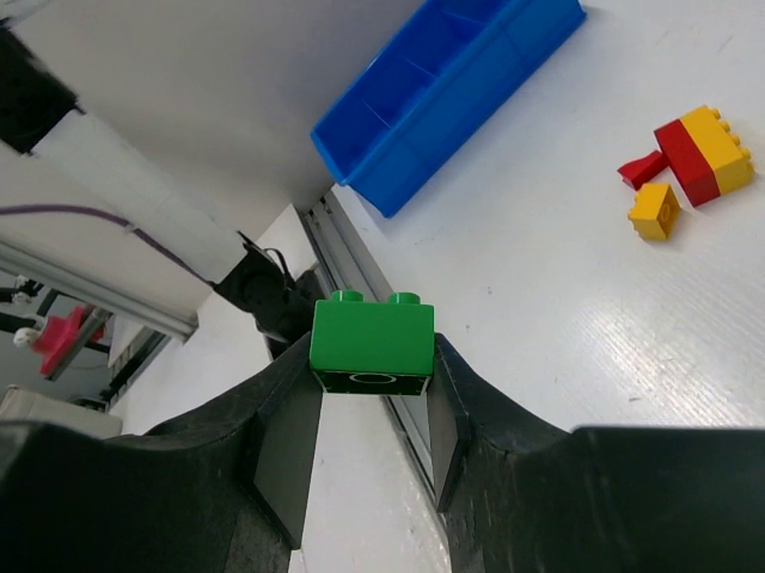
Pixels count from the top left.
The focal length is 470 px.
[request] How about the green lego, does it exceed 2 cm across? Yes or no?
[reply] Yes.
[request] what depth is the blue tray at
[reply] I'd say 53.1 cm.
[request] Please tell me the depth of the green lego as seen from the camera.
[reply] I'd estimate 12.0 cm.
